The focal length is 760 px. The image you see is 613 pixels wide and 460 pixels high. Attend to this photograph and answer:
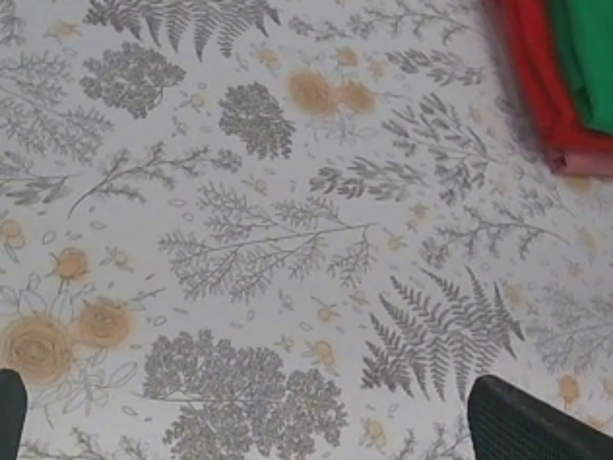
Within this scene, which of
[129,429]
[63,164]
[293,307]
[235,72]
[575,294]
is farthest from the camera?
[575,294]

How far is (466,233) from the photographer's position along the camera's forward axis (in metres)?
0.591

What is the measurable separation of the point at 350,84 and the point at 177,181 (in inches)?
7.27

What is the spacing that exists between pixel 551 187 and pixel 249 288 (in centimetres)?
32.0

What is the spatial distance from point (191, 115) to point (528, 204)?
29.6cm

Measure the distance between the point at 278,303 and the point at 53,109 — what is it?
7.20 inches

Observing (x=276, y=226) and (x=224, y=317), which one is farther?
(x=276, y=226)

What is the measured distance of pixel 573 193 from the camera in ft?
2.229

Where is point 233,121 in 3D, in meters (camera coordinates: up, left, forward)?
(0.074, 0.050, 0.528)

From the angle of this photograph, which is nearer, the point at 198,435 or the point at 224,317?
the point at 198,435

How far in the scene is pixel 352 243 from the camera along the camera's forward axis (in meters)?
0.531

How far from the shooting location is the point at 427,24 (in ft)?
2.246

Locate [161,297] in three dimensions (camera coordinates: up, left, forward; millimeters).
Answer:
(-40, 85, 441)

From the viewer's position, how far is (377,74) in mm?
622

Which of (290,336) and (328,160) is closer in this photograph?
(290,336)

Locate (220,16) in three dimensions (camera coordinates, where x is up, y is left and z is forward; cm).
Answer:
(15.5, 6.4, 56.6)

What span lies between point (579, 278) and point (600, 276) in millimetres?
26

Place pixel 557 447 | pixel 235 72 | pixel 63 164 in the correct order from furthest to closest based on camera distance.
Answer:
pixel 235 72 → pixel 63 164 → pixel 557 447

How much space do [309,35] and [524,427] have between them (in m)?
0.518

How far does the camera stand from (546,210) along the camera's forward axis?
65.1cm

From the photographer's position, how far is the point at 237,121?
0.530 metres

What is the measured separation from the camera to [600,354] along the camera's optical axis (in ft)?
1.990

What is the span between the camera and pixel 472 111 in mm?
661
